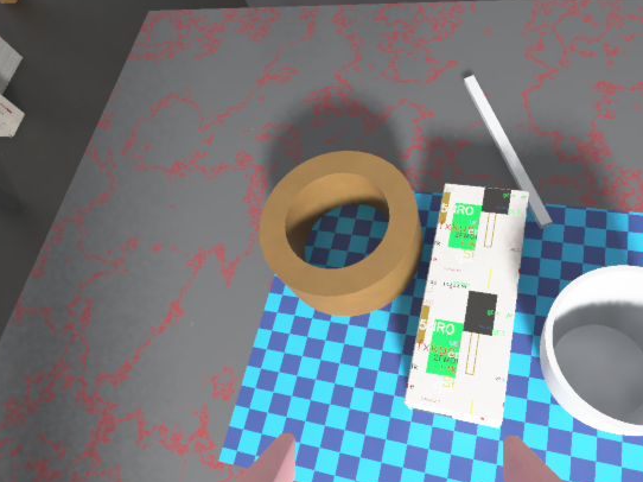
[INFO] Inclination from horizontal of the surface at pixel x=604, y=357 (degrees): 0°
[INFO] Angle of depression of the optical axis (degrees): 61°
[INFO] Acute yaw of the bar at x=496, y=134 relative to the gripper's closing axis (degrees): 72°
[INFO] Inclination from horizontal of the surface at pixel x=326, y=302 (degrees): 90°
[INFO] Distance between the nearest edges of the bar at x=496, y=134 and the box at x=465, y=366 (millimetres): 7 mm
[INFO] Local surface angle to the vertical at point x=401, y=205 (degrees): 90°
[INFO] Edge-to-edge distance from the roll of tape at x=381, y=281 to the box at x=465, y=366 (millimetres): 12 mm
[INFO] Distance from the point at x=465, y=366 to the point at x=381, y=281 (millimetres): 76 mm
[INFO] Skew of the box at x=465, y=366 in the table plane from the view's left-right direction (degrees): 75°
